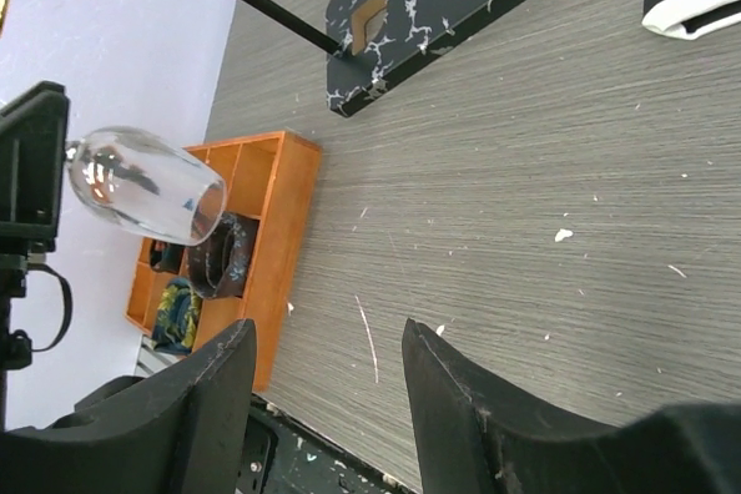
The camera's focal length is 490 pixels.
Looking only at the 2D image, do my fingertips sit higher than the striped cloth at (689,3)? No.
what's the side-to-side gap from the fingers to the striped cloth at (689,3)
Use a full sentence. The TCP must translate sideways to align with the striped cloth at (689,3), by 18.5 centimetres right.
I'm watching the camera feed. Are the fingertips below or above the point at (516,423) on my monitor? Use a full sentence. In the image, the fingertips are above the point at (516,423).
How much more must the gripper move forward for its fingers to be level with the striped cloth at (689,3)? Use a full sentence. The gripper's remaining advance to be level with the striped cloth at (689,3) is 18.6 centimetres.
